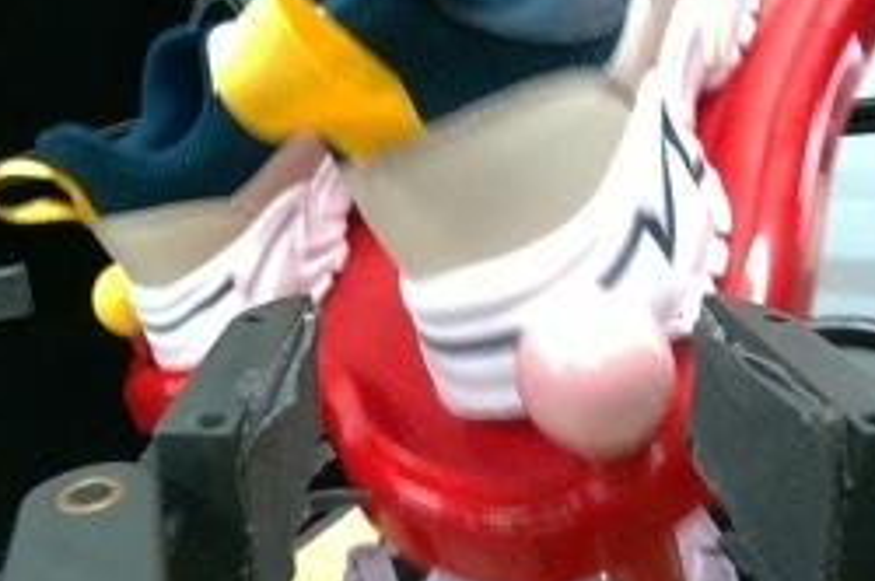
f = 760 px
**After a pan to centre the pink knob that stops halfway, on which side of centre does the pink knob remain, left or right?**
right

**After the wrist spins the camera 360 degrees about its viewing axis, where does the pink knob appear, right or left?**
right

